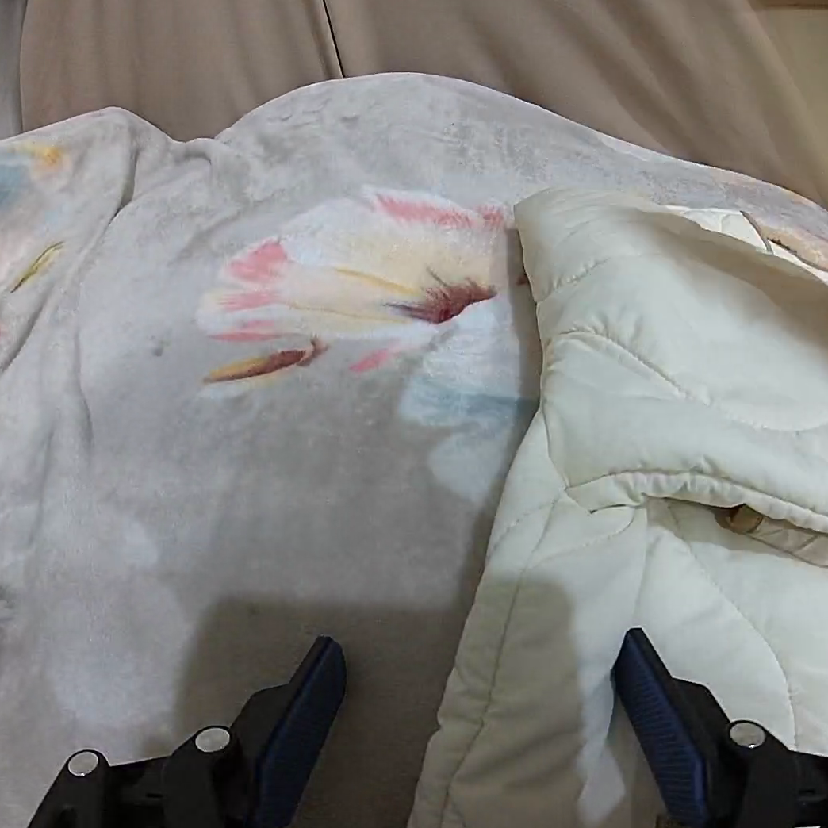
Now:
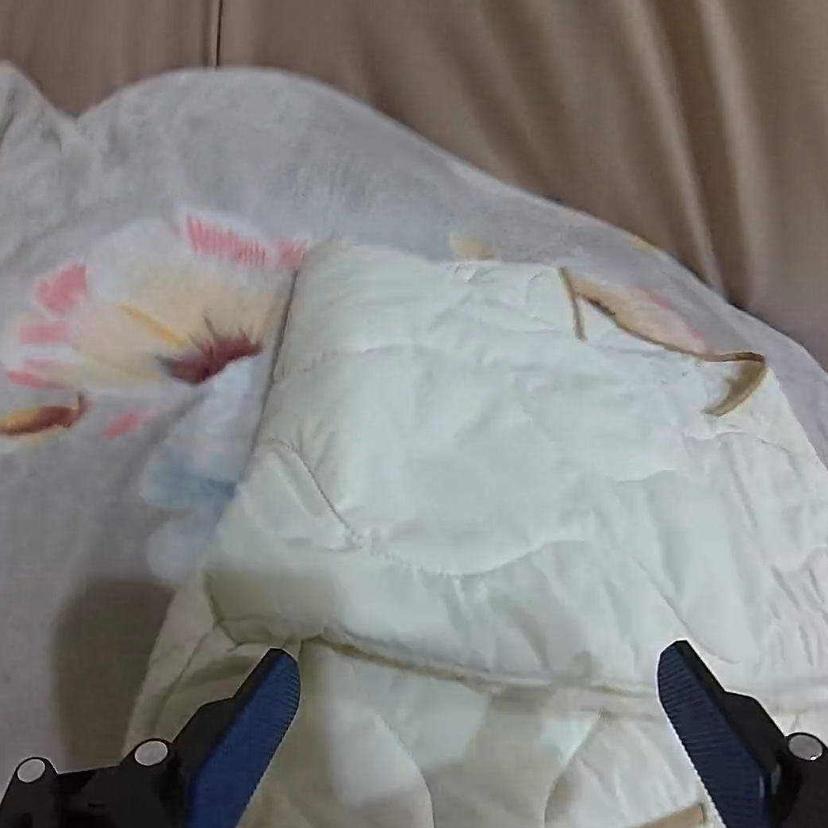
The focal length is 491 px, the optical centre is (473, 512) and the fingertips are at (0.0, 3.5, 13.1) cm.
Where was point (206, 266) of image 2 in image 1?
[412, 230]
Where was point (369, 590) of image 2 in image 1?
[727, 436]
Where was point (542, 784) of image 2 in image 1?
out of view
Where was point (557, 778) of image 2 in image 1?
out of view
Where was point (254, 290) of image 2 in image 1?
[469, 247]
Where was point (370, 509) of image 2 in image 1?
[696, 374]
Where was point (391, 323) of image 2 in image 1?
[644, 237]
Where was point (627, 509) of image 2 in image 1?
out of view
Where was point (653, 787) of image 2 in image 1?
out of view
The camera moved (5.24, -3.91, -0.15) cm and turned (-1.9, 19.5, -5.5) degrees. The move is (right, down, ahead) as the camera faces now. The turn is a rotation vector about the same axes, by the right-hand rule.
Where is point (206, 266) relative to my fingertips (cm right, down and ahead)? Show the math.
Match in image 1: (412, 230)
Lens distortion: too large to triangulate
Depth ≈ 22.6 cm
Right of the camera ≈ -15.4 cm
Down from the camera ≈ -14.2 cm
Offset = (right, down, depth) - fingertips = (-15.4, -14.2, 22.6) - (0.0, 3.5, 13.1) = (-15.4, -17.7, 9.5) cm
Between the fingers? no
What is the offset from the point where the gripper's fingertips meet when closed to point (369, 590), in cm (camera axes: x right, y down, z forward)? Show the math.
Match in image 1: (727, 436)
Lens distortion: too large to triangulate
Depth ≈ 13.8 cm
Right of the camera = (x - centre x) · depth / focal length = (369 - 473) · 13.8 / 491 = -2.9 cm
Down from the camera = (y - centre y) · depth / focal length = (590 - 512) · 13.8 / 491 = 2.2 cm
Offset = (right, down, depth) - fingertips = (-2.9, 2.2, 13.8) - (0.0, 3.5, 13.1) = (-2.9, -1.3, 0.7) cm
Between the fingers? maybe
